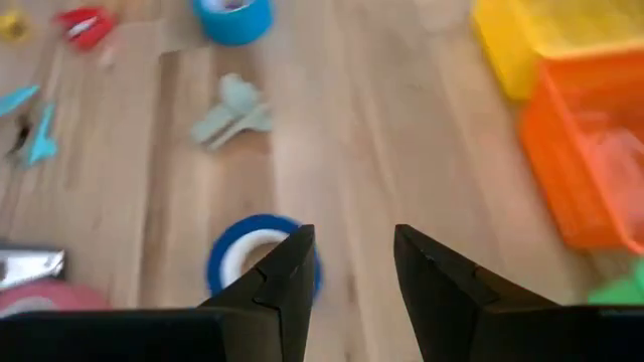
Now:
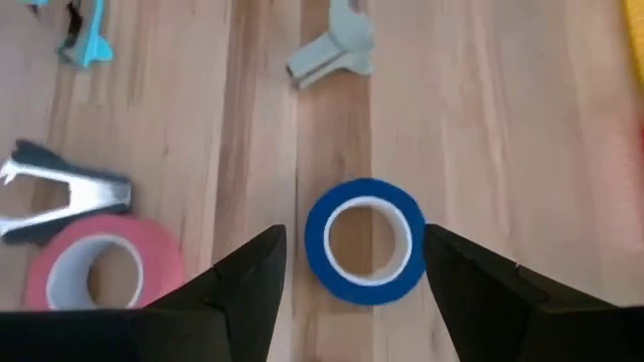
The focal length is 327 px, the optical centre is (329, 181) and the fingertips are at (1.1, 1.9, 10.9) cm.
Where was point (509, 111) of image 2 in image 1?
[396, 138]
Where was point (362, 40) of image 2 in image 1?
[250, 103]
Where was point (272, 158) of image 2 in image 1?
[190, 212]
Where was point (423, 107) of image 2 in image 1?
[320, 148]
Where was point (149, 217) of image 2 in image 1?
[81, 279]
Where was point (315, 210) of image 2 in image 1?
[217, 248]
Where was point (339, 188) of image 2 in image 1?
[236, 226]
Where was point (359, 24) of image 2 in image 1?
[247, 91]
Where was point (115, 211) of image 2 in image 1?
[46, 278]
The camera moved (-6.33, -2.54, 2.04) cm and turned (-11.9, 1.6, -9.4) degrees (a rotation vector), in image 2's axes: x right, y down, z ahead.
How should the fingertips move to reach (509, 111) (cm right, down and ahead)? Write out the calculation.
In image 1: (396, 138)
Lens distortion: small
Corrected for the turn = (396, 138) rotated by (11.9, -1.6, 9.4) degrees = (402, 78)
Shift in x = 402 − 509 = -107 px
Pixels from centre = 402 − 329 = 73 px
Depth = (focal length × move right − pixels from centre × move ahead) / shift = (327 × (-6.33) − 73 × 2.04) / (-107) = (-2069.91 − 148.92) / (-107) = -2218.83 / (-107) = 20.7 cm
Right of the camera ≈ 11.6 cm
Down from the camera ≈ -4.5 cm
Offset = (right, down, depth) − fingertips = (11.6, -4.5, 20.7) − (1.1, 1.9, 10.9) = (10.5, -6.4, 9.8) cm
If I closed now, would that point be between the fingertips? no
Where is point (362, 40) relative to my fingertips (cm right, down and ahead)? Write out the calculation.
In image 1: (250, 103)
Lens distortion: small
Corrected for the turn = (250, 103) rotated by (11.9, -1.6, 9.4) degrees = (254, 12)
Shift in x = 254 − 362 = -108 px
Pixels from centre = 254 − 329 = -75 px
Depth = (focal length × move right − pixels from centre × move ahead) / shift = (327 × (-6.33) − (-75) × 2.04) / (-108) = (-2069.91 − (-153)) / (-108) = -1916.91 / (-108) = 17.7 cm
Right of the camera = (x − centre x) × depth / focal length = (362 − 329) × 17.7 / 327 = 1.8 cm
Down from the camera = (y − centre y) × depth / focal length = (40 − 181) × 17.7 / 327 = -7.6 cm
Offset = (right, down, depth) − fingertips = (1.8, -7.6, 17.7) − (1.1, 1.9, 10.9) = (0.7, -9.5, 6.8) cm
If I closed now, would that point be between the fingertips? no
